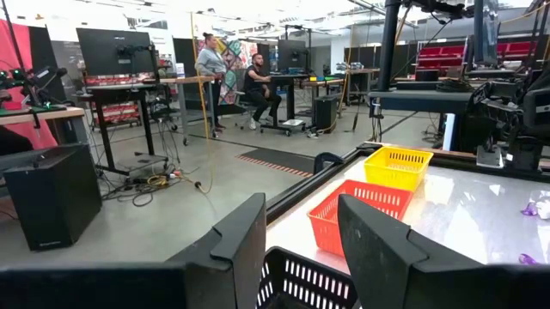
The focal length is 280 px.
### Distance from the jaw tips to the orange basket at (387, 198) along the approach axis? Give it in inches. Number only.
12.1

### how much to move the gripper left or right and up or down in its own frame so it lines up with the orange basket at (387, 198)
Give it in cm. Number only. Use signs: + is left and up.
-16.8, -16.2

